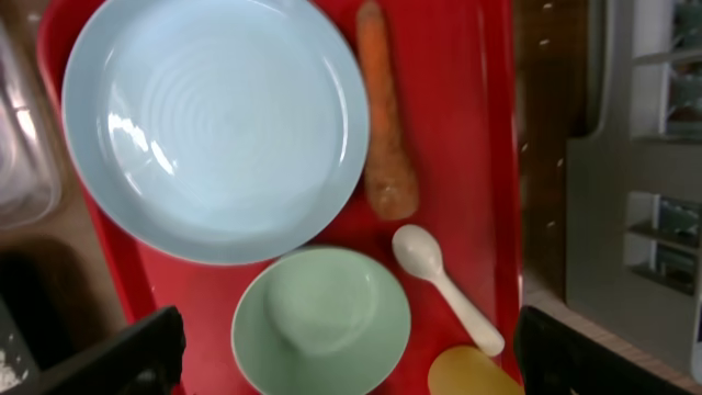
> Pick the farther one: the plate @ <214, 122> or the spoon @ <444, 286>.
the spoon
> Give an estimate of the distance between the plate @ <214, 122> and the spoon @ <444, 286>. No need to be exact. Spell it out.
twenty-one centimetres
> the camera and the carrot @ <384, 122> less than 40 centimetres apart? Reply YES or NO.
YES
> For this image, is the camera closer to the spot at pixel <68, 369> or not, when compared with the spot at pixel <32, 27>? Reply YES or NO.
YES
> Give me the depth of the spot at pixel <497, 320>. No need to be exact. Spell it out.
thirty-one centimetres
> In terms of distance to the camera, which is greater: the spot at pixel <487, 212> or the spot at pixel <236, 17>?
the spot at pixel <487, 212>
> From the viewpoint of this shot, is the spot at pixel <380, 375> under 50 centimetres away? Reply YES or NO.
YES
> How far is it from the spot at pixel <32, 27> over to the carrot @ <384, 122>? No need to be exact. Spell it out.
twenty-two centimetres
